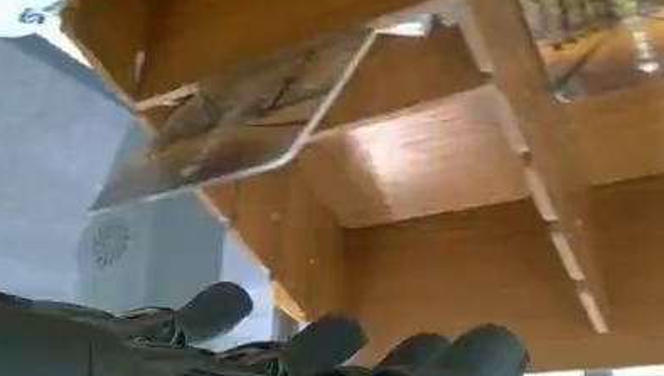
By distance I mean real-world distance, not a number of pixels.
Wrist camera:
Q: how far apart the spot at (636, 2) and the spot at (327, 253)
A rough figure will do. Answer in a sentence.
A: It comes to 14 cm.
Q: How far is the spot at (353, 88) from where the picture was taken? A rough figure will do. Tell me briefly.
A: 19 cm from the camera.
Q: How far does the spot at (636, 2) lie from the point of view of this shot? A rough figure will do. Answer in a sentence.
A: The spot at (636, 2) sits about 20 cm away.
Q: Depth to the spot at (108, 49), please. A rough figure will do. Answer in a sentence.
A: That's 20 cm.
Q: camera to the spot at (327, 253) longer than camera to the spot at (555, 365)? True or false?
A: true
